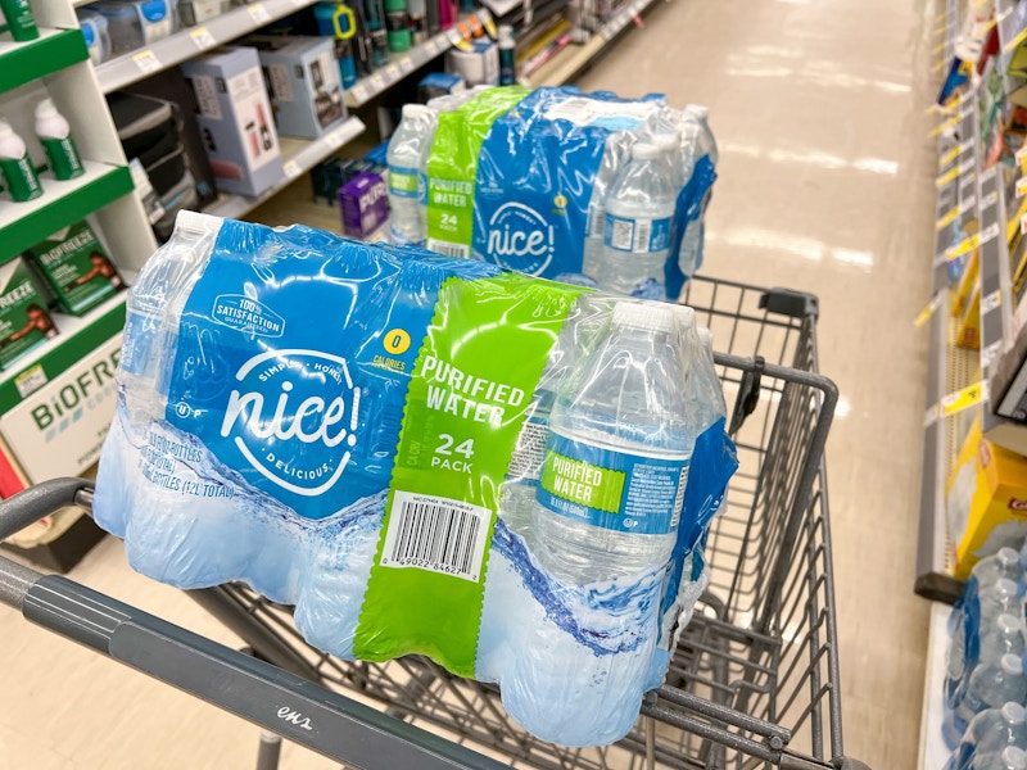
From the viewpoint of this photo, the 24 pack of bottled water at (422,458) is 52.0 cm away.
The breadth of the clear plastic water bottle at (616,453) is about 6.5 cm.
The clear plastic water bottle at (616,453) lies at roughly 48.3 cm from the camera.
